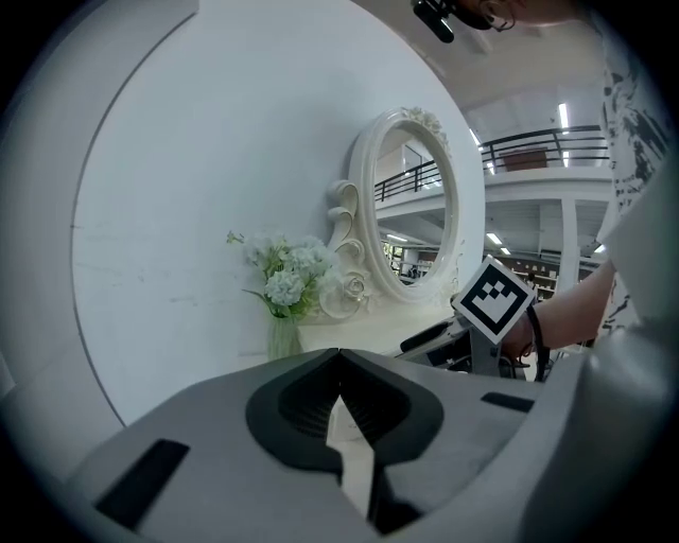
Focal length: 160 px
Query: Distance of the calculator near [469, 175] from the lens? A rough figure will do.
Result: Calculator not found
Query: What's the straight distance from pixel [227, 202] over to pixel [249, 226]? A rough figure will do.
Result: 3 inches
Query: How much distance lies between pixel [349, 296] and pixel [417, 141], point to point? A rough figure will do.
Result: 24 inches
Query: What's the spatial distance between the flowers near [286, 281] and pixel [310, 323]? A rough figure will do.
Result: 8 inches
